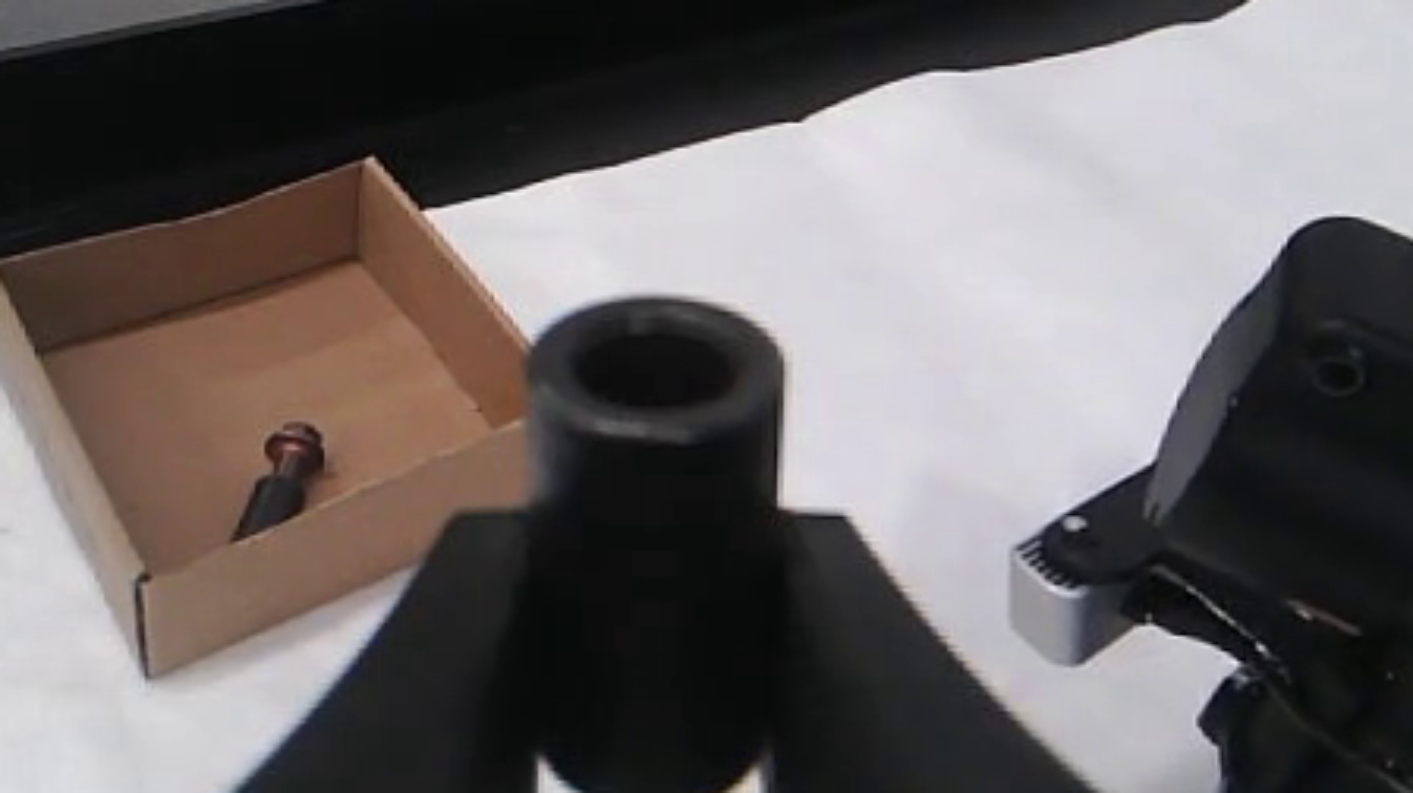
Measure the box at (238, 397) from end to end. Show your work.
Real size ≈ 15.4 cm
Endpoints: (51, 480), (483, 289)
Size in the image = √((483 − 51)² + (480 − 289)²) = 472 px
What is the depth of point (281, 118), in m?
0.697
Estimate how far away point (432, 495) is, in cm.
49.8
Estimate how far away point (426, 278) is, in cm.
57.9
